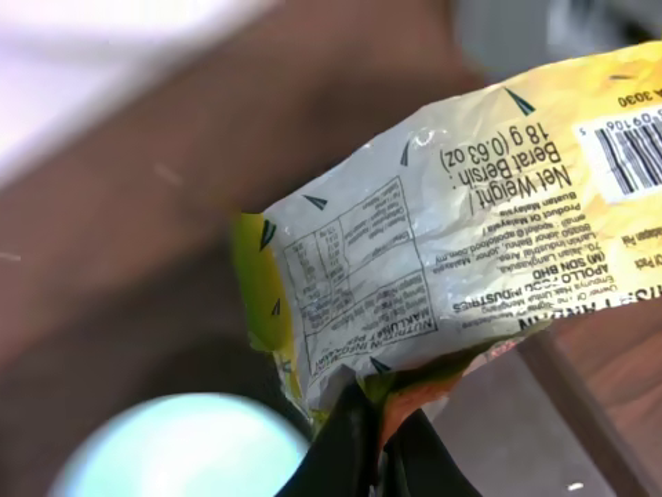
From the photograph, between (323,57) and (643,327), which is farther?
(323,57)

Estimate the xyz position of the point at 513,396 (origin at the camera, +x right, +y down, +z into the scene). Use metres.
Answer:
(0.096, 0.078, 0.225)

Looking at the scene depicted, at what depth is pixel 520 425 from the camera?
221 millimetres

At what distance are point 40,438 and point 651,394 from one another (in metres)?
0.34

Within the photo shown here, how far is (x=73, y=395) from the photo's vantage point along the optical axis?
0.906 ft

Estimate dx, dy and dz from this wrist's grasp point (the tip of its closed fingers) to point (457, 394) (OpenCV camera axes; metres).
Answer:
(0.058, 0.043, 0.137)

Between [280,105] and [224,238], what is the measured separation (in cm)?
9.9

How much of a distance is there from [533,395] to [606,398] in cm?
3.7

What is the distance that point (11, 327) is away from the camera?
300mm

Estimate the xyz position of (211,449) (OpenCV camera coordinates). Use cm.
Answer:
(-5.8, 9.8, 22.6)

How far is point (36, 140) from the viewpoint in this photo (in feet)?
1.07

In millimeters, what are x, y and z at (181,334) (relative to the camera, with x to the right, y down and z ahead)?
(-87, 51, 274)

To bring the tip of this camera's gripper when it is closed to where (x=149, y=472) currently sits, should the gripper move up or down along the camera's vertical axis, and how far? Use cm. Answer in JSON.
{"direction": "down", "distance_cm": 7.1}

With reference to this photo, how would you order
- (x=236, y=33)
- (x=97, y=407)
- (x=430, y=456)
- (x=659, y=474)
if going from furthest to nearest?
(x=236, y=33), (x=97, y=407), (x=659, y=474), (x=430, y=456)

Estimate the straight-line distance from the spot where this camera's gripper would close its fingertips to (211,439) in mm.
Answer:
157

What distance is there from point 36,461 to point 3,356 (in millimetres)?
69

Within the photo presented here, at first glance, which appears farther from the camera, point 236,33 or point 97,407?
point 236,33

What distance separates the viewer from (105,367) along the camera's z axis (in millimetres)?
278

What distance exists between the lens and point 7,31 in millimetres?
263

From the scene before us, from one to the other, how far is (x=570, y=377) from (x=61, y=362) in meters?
0.29

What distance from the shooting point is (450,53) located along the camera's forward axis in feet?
0.97

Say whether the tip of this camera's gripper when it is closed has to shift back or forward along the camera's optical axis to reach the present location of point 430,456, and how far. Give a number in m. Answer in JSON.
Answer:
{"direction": "back", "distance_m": 0.032}

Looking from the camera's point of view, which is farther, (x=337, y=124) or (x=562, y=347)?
(x=337, y=124)

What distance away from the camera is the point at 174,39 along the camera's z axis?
12.58 inches

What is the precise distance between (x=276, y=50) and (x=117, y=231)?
0.17 m

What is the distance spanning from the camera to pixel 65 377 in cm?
28.1

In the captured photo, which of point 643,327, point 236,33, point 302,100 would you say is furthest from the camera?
point 236,33
